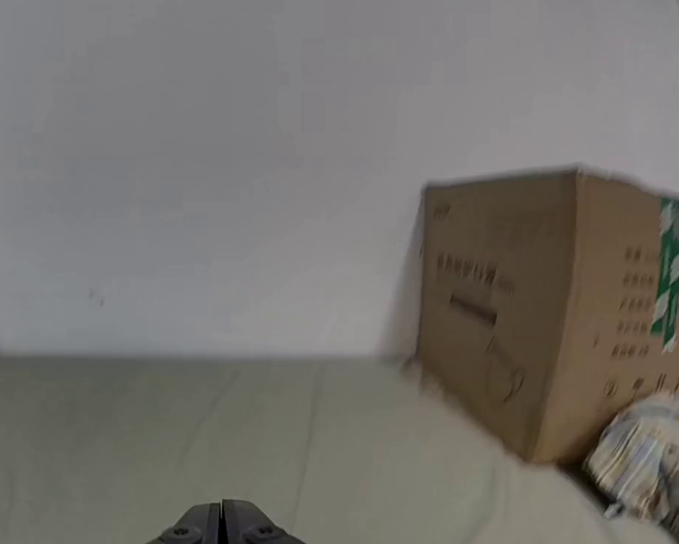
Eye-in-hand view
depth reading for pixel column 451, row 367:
1005 mm.
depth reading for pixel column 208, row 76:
1036 mm.
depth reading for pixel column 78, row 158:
982 mm.
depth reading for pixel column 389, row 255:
1197 mm.
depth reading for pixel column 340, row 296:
1184 mm.
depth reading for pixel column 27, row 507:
391 mm.
